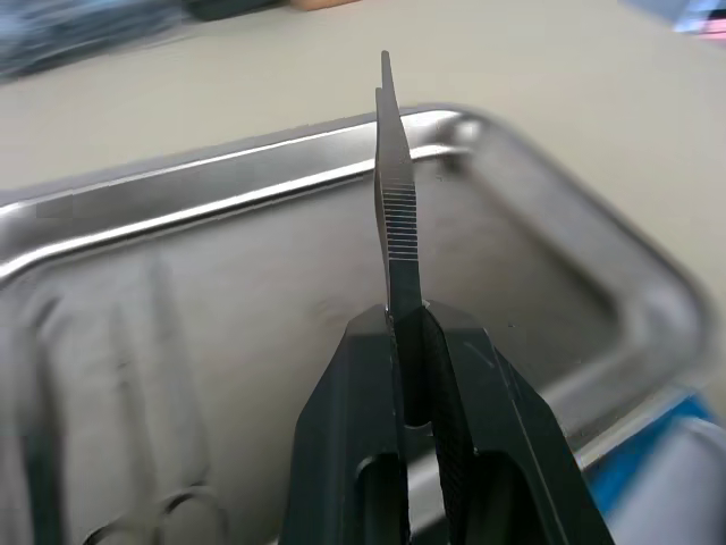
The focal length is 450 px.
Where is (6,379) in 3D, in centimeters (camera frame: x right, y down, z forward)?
(-14.1, 4.3, 17.2)

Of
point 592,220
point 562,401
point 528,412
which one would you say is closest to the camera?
point 528,412

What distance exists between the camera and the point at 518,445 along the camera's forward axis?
0.059m

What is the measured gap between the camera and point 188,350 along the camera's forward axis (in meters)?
0.192

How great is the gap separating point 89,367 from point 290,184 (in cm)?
13.0

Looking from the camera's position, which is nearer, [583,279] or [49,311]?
[49,311]

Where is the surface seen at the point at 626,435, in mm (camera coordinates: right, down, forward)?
(95, 60, 160)

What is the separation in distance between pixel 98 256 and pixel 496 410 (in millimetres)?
208

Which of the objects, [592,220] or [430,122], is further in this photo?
[430,122]

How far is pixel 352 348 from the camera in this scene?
0.245 ft

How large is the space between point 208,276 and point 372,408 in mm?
172

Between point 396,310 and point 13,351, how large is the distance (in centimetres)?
17.8

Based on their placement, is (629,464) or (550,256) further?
(550,256)

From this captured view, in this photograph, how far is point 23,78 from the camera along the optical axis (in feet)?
1.049

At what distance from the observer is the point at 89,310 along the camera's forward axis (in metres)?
0.198

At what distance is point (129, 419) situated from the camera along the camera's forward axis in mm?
169

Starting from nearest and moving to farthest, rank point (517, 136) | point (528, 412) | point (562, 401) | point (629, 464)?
point (528, 412) → point (629, 464) → point (562, 401) → point (517, 136)

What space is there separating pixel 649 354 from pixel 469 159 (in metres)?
0.152

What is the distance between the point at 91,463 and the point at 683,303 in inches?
9.94

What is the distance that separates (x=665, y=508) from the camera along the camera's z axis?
14.9 centimetres

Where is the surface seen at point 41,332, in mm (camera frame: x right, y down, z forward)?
(-140, 27, 190)

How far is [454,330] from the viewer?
7.6 cm

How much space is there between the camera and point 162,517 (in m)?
0.146
